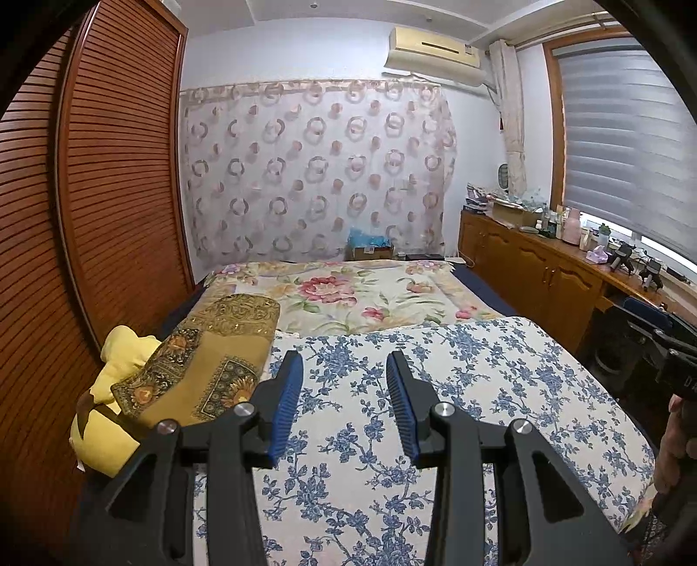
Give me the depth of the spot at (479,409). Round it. ~30 centimeters
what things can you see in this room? there's a bed with floral covers, a slatted wardrobe, a wooden cabinet, a patterned curtain, an air conditioner, a window blind and a yellow plush-looking thing.
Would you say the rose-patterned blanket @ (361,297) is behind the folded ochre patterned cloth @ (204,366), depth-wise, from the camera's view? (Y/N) Y
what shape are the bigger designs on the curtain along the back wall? they're round, like rings.
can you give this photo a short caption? gripper reaching over a bed in a bedroom
